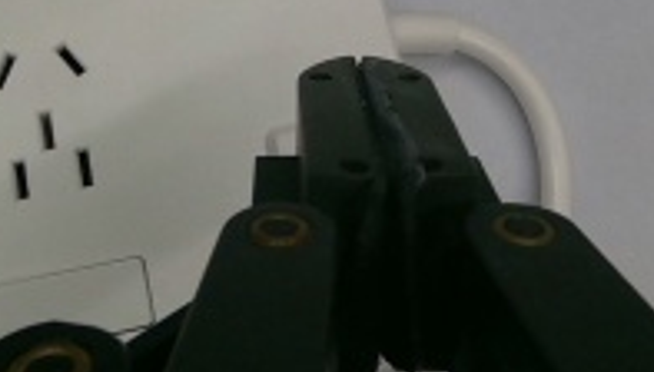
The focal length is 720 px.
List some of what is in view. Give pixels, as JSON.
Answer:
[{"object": "cable", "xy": [509, 78]}]

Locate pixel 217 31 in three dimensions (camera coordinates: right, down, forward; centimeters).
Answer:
(-2.4, -3.4, 15.5)

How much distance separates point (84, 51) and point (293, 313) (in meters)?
0.107

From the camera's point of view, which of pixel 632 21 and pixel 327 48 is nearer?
pixel 327 48

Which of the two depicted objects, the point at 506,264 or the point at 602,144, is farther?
the point at 602,144

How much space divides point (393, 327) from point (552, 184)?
106 mm

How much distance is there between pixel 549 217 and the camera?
7.9 centimetres

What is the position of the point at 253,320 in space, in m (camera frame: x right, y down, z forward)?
(-0.006, 0.011, 0.063)

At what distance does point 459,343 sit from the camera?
0.081 metres

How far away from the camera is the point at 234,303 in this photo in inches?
2.56

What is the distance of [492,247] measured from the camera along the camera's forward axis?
75 mm

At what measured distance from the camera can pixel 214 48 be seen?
0.154 metres

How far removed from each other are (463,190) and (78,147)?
3.69 inches

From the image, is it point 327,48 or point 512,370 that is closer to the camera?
point 512,370

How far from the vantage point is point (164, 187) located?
0.486 ft

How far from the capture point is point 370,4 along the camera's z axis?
16.1 centimetres

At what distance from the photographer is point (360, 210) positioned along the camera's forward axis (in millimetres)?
82
